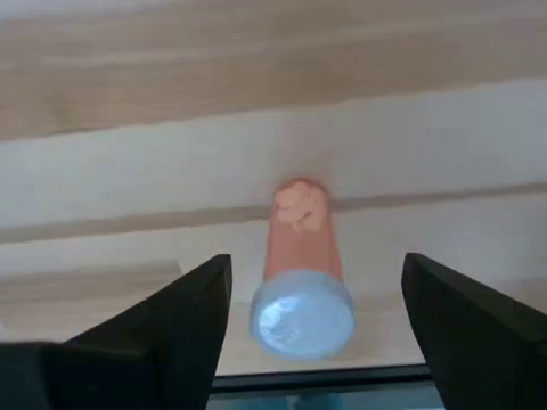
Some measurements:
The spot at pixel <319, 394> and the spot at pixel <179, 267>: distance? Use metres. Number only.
0.107
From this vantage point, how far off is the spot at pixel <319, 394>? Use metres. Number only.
0.199
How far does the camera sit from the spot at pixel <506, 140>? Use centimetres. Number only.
12.7
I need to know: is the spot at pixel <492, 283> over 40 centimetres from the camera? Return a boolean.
false
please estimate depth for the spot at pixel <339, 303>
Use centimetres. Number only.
9.0
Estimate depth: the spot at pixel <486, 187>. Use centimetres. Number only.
13.7
